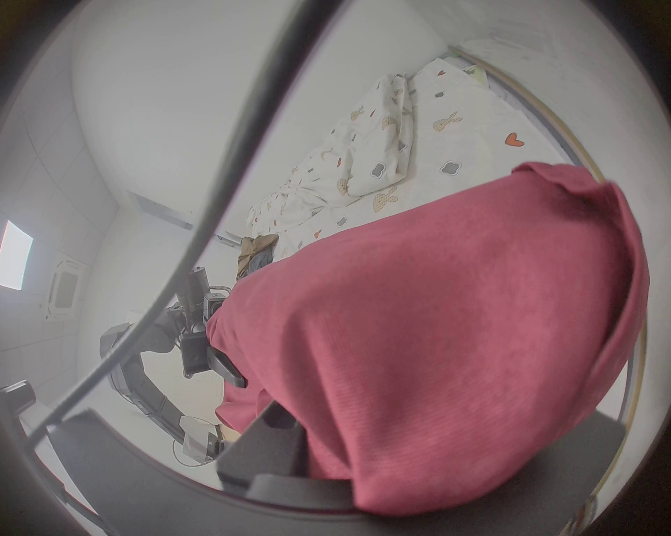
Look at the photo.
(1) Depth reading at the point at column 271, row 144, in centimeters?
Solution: 103.0cm
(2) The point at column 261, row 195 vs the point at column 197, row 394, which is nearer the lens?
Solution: The point at column 261, row 195
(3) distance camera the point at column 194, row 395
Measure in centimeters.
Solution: 199.5cm
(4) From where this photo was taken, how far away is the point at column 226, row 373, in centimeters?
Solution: 15.6cm
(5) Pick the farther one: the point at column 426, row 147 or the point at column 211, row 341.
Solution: The point at column 426, row 147
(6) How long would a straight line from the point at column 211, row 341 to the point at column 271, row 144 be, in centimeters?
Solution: 128.3cm
